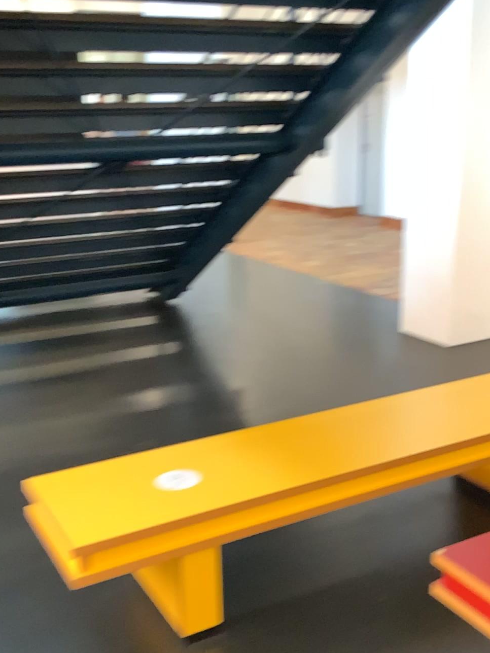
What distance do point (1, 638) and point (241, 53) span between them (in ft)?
9.26

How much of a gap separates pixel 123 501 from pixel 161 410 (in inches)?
79.1

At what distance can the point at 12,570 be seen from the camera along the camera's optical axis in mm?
2858

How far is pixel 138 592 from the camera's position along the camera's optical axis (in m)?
2.71

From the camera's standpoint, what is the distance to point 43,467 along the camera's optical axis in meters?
3.68

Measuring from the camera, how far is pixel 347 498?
2.56 m

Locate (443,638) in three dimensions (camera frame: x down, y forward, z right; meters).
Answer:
(0.96, 2.43, 0.61)

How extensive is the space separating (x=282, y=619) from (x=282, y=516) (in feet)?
1.18

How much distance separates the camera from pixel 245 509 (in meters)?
2.43

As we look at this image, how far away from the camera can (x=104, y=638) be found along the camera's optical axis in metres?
2.48

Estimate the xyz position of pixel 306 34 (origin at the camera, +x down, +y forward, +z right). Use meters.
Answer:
(-1.41, 3.95, 0.30)

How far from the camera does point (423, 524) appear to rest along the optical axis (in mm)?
3101

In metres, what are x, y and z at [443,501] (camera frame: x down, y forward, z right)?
(0.73, 3.30, 0.82)

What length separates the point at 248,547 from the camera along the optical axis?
113 inches

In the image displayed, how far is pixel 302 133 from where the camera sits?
4.72 m
